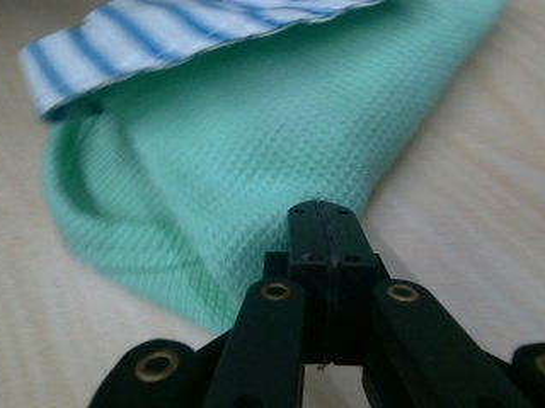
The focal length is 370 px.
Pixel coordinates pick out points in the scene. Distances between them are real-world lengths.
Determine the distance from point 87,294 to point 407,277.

10.5 cm

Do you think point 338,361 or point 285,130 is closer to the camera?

Point 338,361

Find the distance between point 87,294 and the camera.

12.6 cm

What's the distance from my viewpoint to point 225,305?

9.3 cm

